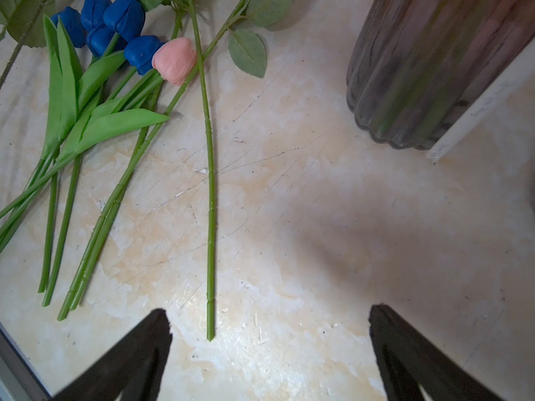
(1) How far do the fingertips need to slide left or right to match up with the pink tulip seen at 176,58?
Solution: Best guess: 0.093 meters to the left.
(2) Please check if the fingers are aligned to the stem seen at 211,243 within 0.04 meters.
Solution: no
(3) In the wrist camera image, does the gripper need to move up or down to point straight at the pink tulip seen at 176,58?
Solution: Nudge it up.
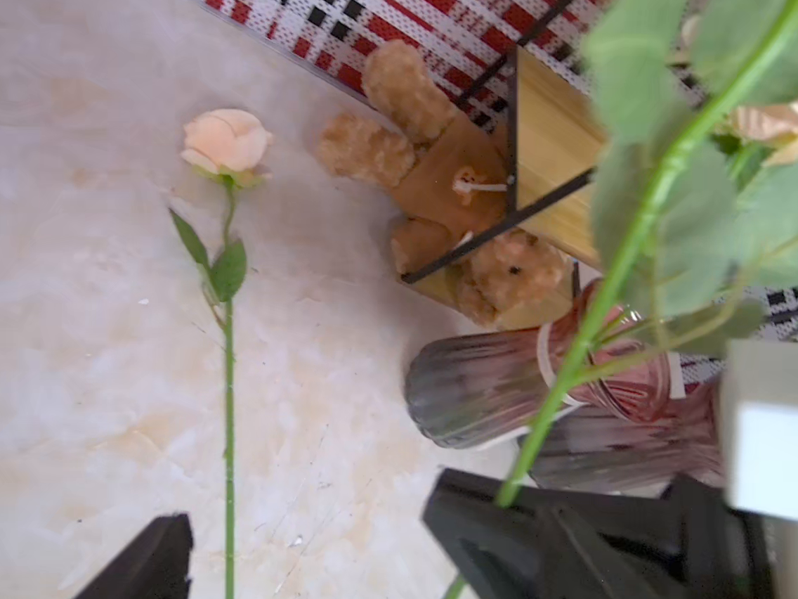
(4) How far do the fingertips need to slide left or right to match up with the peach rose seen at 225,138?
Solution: Best guess: 0.123 meters to the left.
